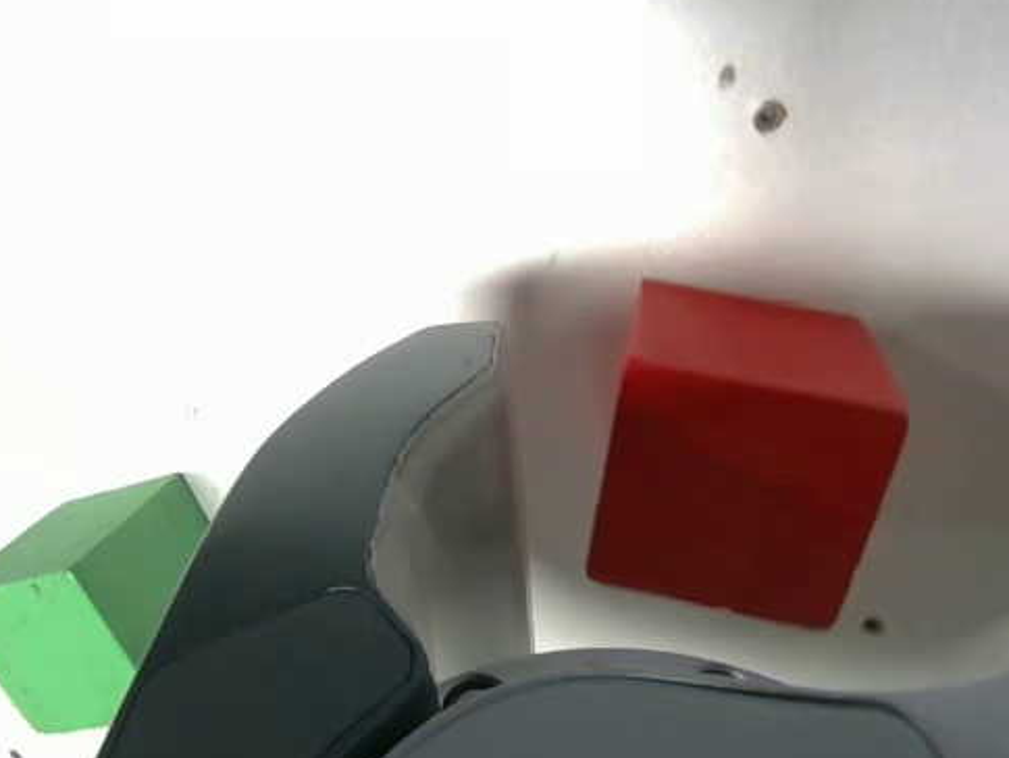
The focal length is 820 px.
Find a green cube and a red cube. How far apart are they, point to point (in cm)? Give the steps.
Green cube: pixel (71, 604), depth ≈ 16.5 cm
Red cube: pixel (749, 457), depth ≈ 11.5 cm
Offset across the image ≈ 12.7 cm
Depth offset = 16.5 - 11.5 = 5.0 cm
Distance = √(offset across the image² + depth offset²) = √(12.7² + 5.0²) = 13.6 cm
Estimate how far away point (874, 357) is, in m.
0.125
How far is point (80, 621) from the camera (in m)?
0.166
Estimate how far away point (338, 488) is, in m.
0.086
